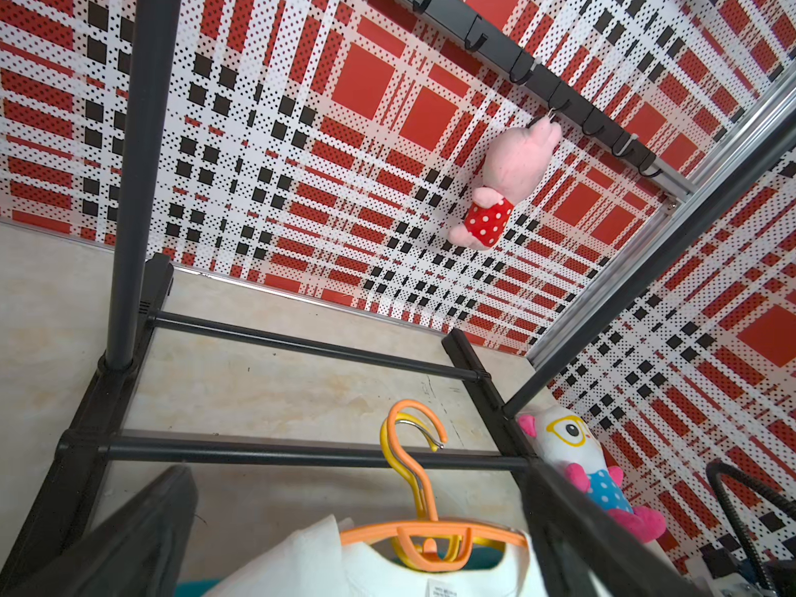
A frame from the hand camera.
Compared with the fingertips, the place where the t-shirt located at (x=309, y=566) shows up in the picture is lower.
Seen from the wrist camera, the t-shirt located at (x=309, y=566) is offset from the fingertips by 3 cm to the left.
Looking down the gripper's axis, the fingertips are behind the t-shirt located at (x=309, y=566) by 4 cm.
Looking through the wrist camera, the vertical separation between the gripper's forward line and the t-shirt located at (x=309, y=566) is 12 cm down.
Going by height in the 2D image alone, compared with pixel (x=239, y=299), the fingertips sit lower.
